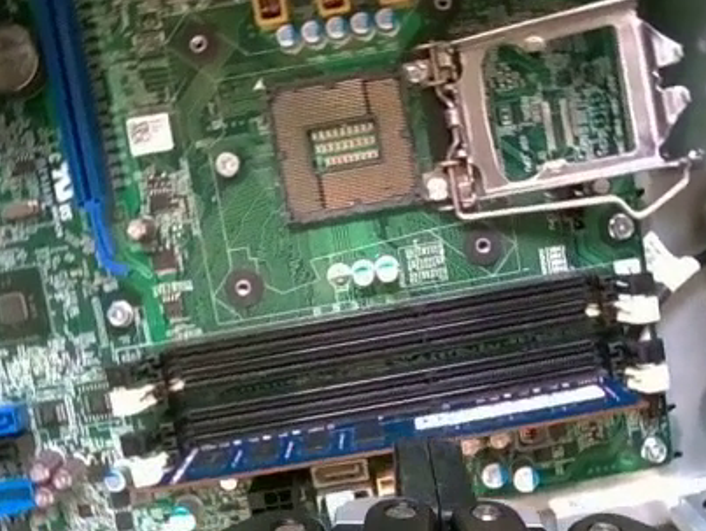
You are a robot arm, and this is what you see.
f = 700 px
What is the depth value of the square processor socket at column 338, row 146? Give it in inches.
About 8.3 inches.
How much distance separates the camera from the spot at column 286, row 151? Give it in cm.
About 21.0 centimeters.
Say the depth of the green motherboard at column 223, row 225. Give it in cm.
About 21.5 centimeters.
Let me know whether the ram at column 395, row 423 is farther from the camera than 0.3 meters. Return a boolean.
False
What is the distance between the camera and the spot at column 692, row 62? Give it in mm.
About 177 millimeters.
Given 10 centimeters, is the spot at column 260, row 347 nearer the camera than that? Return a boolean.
False
